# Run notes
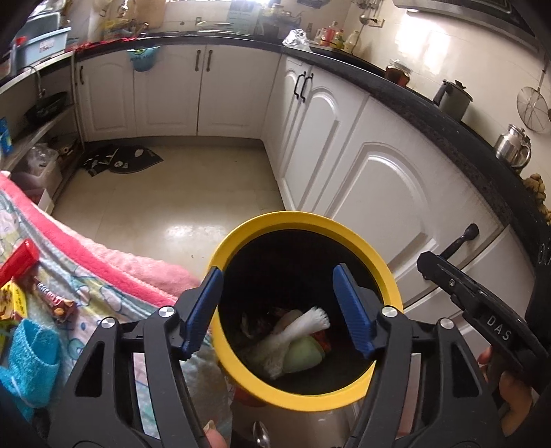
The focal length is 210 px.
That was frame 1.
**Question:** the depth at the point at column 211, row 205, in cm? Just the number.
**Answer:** 101.1

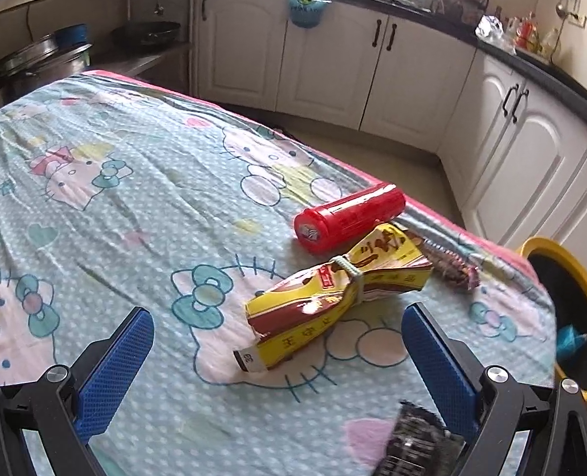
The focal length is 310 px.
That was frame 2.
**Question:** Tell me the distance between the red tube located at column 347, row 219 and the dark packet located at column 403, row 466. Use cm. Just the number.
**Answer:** 16.1

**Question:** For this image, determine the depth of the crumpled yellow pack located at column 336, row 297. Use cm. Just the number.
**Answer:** 16.5

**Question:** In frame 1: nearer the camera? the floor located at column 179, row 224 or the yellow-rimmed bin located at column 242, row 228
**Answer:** yellow-rimmed bin

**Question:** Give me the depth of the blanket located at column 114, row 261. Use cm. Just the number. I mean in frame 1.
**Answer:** 16.3

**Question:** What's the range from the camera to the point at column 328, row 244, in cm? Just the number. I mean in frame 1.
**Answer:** 33.7

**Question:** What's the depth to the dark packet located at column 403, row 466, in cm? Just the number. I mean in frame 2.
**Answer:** 11.9

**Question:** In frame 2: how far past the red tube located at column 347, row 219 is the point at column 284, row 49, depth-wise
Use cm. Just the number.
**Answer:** 95.1

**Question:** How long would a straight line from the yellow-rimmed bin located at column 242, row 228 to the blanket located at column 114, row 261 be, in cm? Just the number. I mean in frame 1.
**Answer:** 16.5

